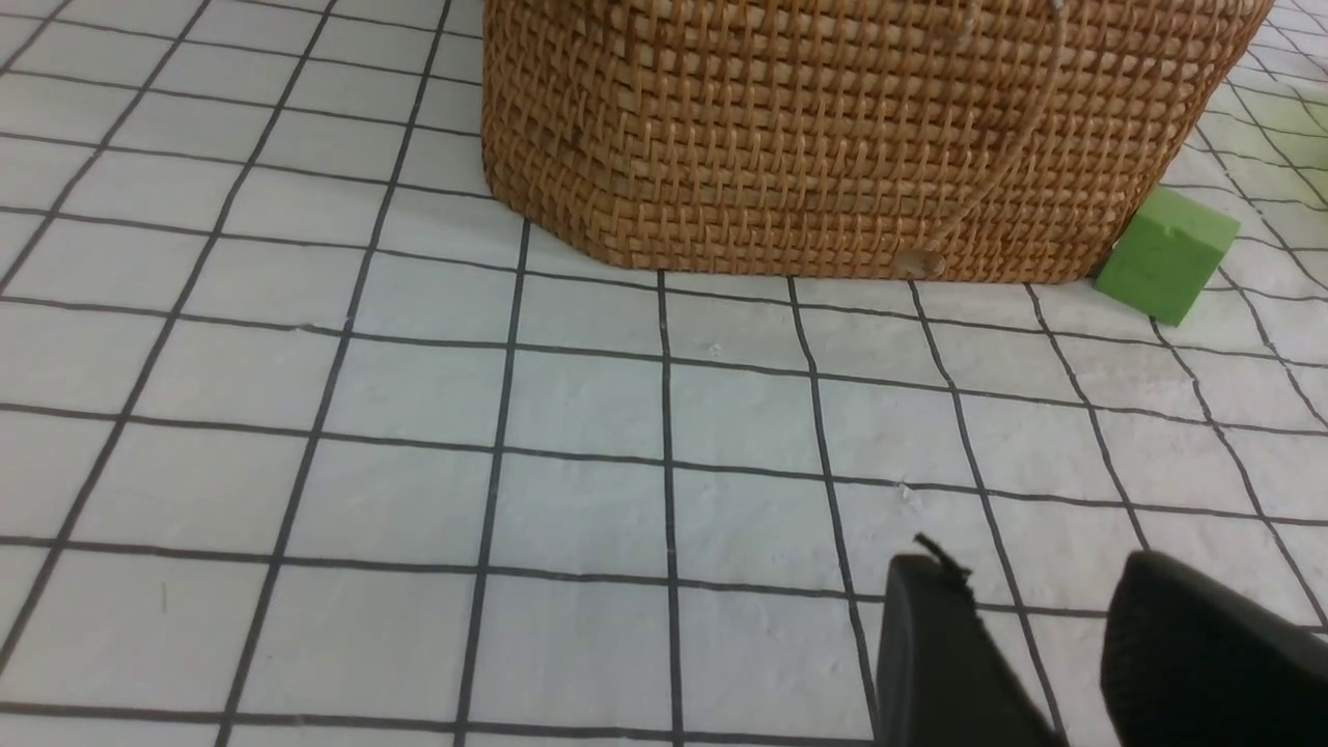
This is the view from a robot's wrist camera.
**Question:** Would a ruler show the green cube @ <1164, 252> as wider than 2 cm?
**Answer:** yes

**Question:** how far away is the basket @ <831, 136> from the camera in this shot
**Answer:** about 30.1 cm

